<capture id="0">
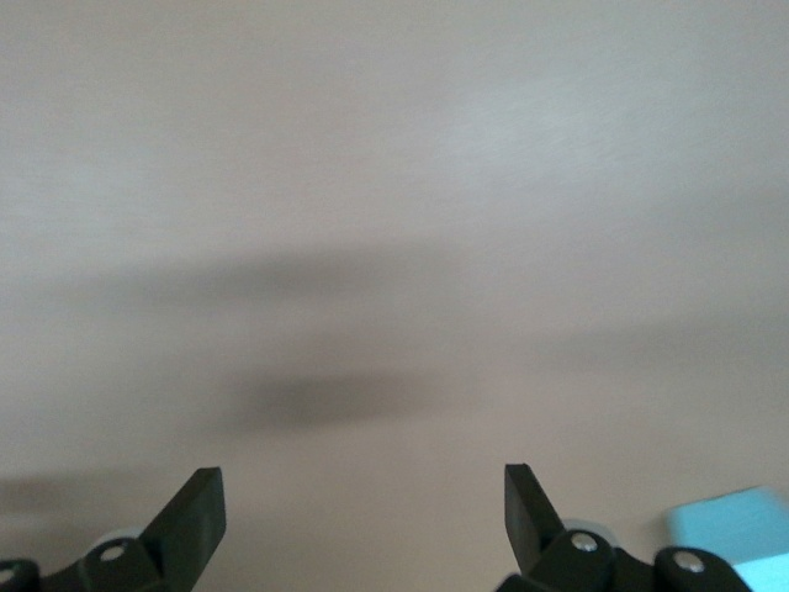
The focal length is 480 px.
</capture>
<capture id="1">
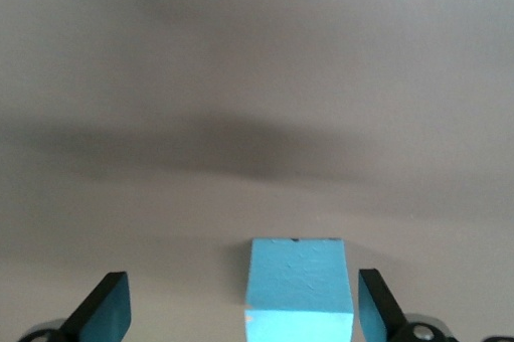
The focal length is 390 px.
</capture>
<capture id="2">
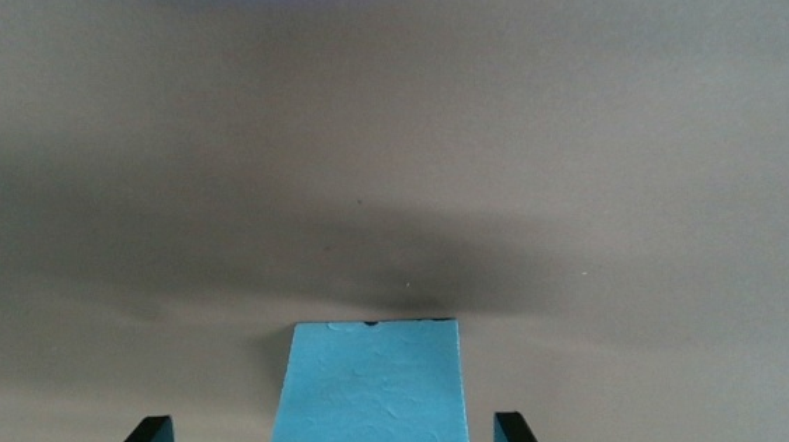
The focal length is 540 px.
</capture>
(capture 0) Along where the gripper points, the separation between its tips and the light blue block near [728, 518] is 15 centimeters.
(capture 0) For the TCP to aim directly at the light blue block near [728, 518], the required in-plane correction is 24 centimeters to the right and 11 centimeters down.
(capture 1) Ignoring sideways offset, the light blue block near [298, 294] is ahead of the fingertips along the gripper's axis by 6 centimeters.
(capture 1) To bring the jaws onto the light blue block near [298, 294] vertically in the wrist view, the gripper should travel 4 centimeters down.
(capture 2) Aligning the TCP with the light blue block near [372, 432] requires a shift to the right.
